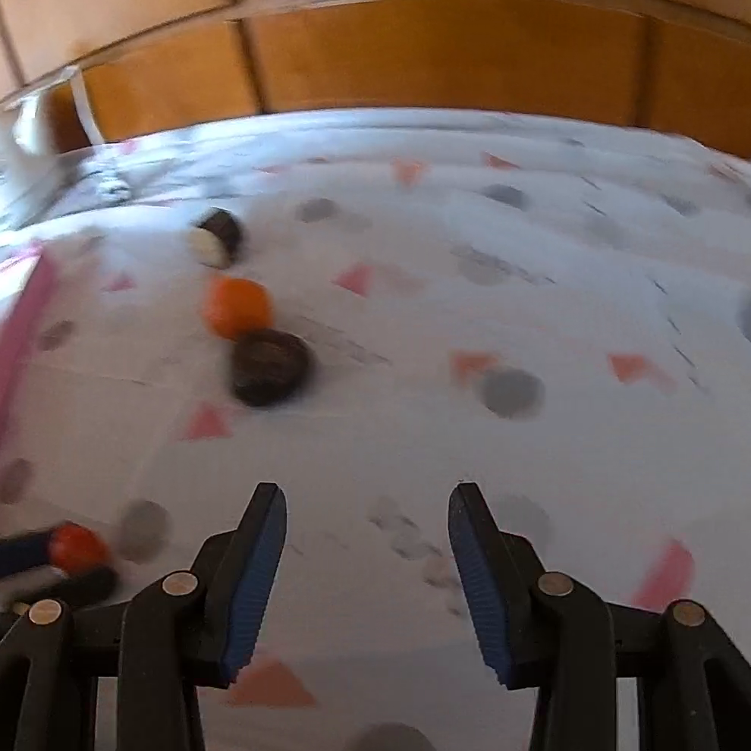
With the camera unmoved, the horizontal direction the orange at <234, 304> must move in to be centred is right.
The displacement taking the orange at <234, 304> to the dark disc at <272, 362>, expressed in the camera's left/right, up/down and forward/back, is 0.03 m to the right, 0.03 m down and 0.02 m back.
